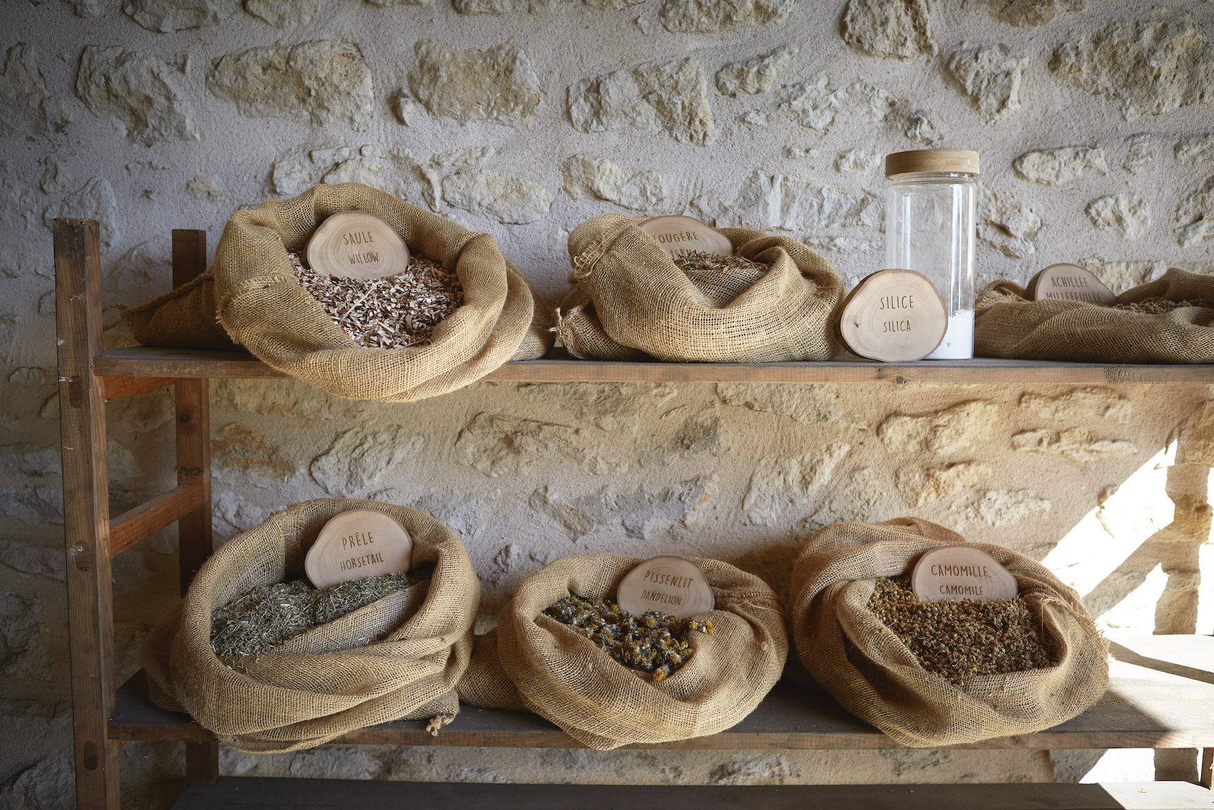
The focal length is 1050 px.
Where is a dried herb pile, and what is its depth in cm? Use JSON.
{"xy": [296, 609], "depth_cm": 128.4}
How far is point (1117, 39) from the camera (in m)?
1.473
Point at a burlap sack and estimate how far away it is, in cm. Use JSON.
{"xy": [325, 656], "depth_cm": 120.0}
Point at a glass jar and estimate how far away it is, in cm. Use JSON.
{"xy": [936, 232], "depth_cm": 134.8}
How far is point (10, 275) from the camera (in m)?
1.533
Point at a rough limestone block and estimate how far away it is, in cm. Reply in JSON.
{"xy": [297, 82], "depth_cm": 149.1}
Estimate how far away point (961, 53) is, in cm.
148.2
